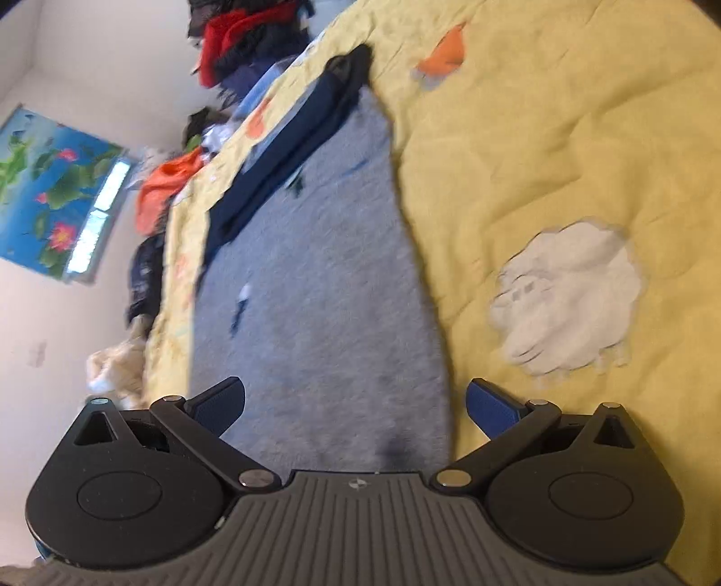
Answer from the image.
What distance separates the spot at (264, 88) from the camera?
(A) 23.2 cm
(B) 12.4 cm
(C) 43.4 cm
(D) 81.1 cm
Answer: D
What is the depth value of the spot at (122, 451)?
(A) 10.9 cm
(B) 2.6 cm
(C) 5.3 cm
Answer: C
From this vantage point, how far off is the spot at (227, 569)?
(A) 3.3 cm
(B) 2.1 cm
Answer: A
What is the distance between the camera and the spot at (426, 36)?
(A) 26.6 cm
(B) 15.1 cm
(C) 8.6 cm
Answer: A
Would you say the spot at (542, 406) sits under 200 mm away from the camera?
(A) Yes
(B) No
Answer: A
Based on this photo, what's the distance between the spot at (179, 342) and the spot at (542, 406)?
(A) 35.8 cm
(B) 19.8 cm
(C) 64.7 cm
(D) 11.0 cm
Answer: C
